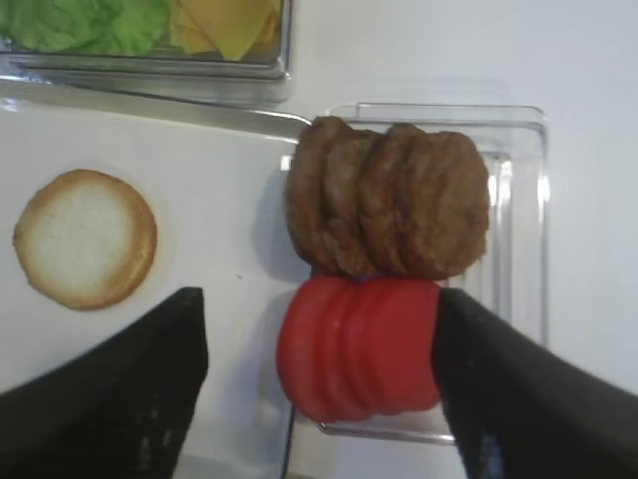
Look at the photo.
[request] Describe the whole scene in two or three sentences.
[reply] Toy-like burger ingredients are laid out on a white surface, seen from above. Brown patties and red tomato-like slices sit in a clear container, with a round bun-like piece to the left and green and yellow items in another container at the top. Two dark, blurry gripper fingers reach in from the bottom edge.
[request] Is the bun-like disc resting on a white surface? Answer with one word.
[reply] Yes
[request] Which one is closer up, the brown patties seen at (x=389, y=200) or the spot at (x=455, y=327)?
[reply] The nearer one is the spot at (x=455, y=327).
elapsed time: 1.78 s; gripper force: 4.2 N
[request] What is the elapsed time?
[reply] 1.78 s
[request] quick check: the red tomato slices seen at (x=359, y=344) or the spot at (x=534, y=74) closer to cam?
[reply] The red tomato slices seen at (x=359, y=344) are closer.
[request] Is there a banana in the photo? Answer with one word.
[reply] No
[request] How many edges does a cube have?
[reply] 12 edges
